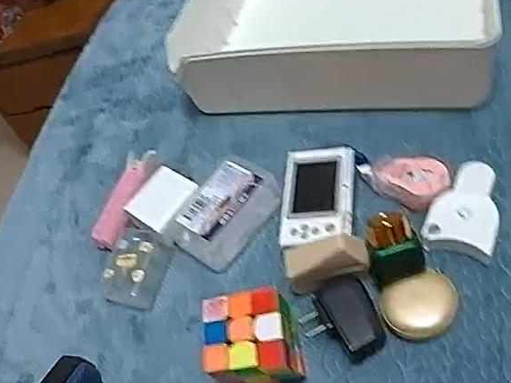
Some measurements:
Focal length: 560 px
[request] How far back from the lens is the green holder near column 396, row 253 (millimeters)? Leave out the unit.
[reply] 383
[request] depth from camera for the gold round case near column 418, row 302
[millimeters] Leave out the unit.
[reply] 377
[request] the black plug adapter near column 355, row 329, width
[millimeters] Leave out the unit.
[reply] 38
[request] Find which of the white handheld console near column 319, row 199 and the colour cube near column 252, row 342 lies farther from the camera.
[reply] white handheld console
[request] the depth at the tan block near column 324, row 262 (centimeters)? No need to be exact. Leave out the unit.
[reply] 39
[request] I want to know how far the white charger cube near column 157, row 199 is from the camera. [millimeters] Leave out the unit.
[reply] 459
